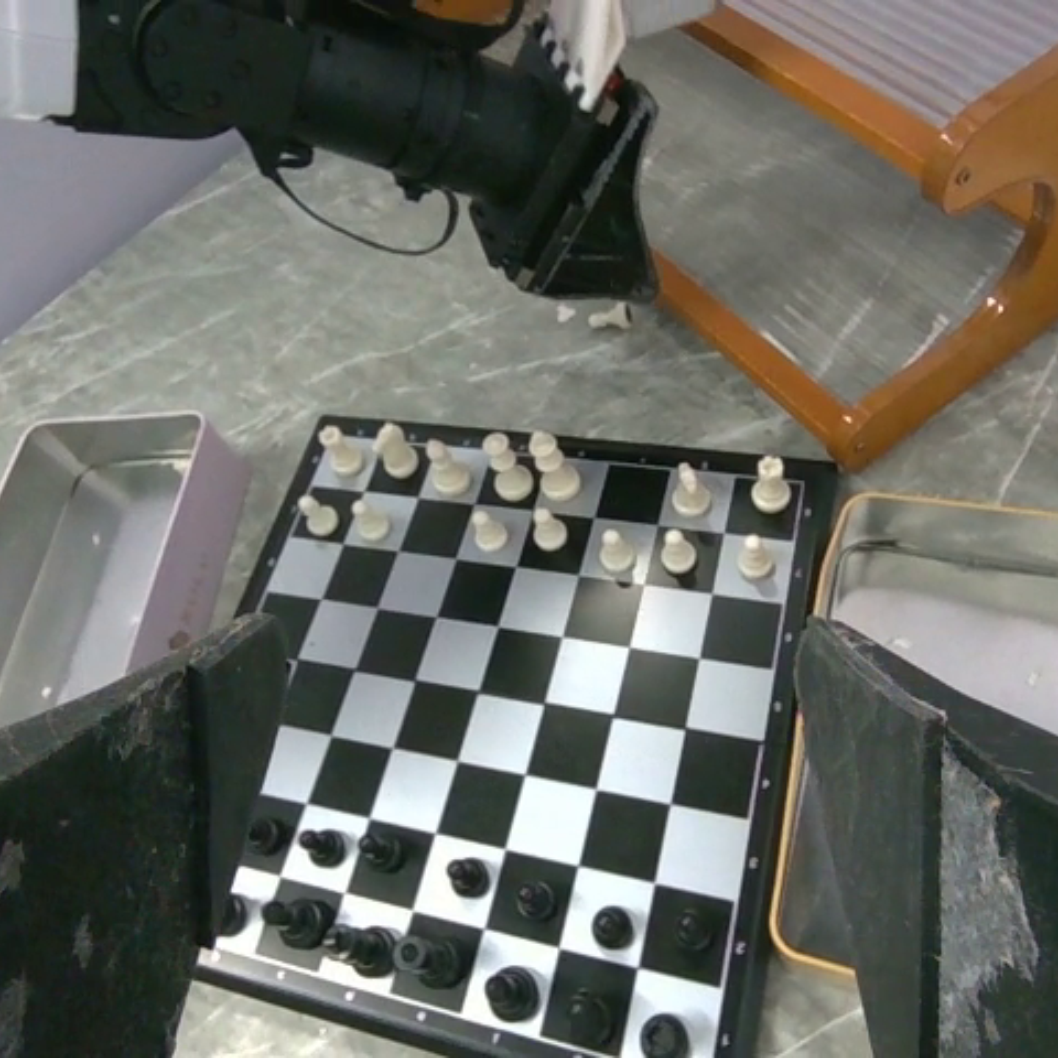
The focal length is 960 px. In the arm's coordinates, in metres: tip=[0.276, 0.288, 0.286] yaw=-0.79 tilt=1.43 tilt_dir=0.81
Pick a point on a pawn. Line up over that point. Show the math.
Pawn: pixel (547, 527)
Spot straight below the gripper: (688, 925)
Offset right in the image: about -0.057 m
Offset up in the image: about 0.180 m
Image right, in the arm's axes = (cos(yaw), sin(yaw)) = (cos(-0.79), sin(-0.79)) = (0.704, -0.710)
Image up, in the arm's axes = (-sin(yaw), cos(yaw)) = (0.710, 0.704)
Move = offset right * image right + offset up * image up = -0.057 * (0.704, -0.710) + 0.180 * (0.710, 0.704) = (0.088, 0.167) m
Target = tip + move = (0.276, 0.288) + (0.088, 0.167) = (0.364, 0.455) m
Length of the move = sqrt(0.088^2 + 0.167^2) = 0.189 m
Lined up to begin with (within 0.02 m)? 0.189 >= 0.02, so no
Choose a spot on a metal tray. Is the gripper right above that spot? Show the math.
Metal tray: pixel (995, 589)
Spot straight below the gripper: (688, 925)
Offset right in the image: about 0.142 m
Offset up in the image: about 0.136 m
Image right, in the arm's axes = (cos(yaw), sin(yaw)) = (cos(-0.79), sin(-0.79)) = (0.704, -0.710)
Image up, in the arm's axes = (-sin(yaw), cos(yaw)) = (0.710, 0.704)
Move = offset right * image right + offset up * image up = 0.142 * (0.704, -0.710) + 0.136 * (0.710, 0.704) = (0.197, -0.005) m
Target = tip + move = (0.276, 0.288) + (0.197, -0.005) = (0.473, 0.283) m
Length of the move = sqrt(0.197^2 + (-0.005)^2) = 0.197 m
Lined up (within 0.02 m)? 0.197 >= 0.02, so no
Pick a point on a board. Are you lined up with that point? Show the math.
Board: pixel (534, 732)
Spot straight below the gripper: (688, 925)
Offset right in the image: about -0.063 m
Offset up in the image: about 0.081 m
Image right, in the arm's axes = (cos(yaw), sin(yaw)) = (cos(-0.79), sin(-0.79)) = (0.704, -0.710)
Image up, in the arm's axes = (-sin(yaw), cos(yaw)) = (0.710, 0.704)
Move = offset right * image right + offset up * image up = -0.063 * (0.704, -0.710) + 0.081 * (0.710, 0.704) = (0.013, 0.102) m
Target = tip + move = (0.276, 0.288) + (0.013, 0.102) = (0.289, 0.390) m
Length of the move = sqrt(0.013^2 + 0.102^2) = 0.103 m
Lined up (within 0.02 m)? 0.103 >= 0.02, so no
